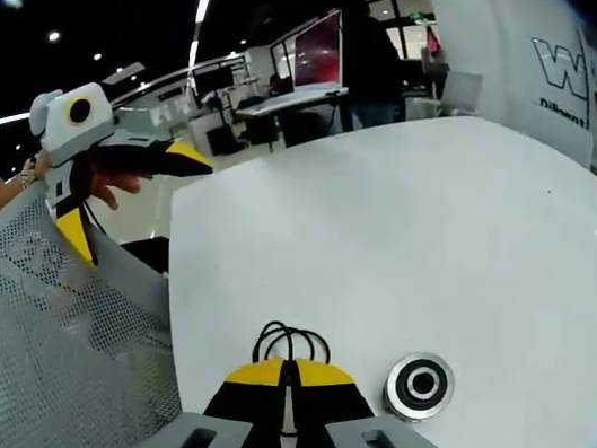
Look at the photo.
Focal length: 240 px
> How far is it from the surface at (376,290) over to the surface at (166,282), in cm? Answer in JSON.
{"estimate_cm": 22.5}
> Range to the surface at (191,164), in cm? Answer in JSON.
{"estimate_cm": 18.5}
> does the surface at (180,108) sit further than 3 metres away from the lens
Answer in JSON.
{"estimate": true}
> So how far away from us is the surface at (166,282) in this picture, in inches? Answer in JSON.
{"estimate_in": 9.5}
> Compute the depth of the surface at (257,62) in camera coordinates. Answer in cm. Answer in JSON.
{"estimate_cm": 411.9}
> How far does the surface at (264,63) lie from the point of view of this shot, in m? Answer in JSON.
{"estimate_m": 4.157}
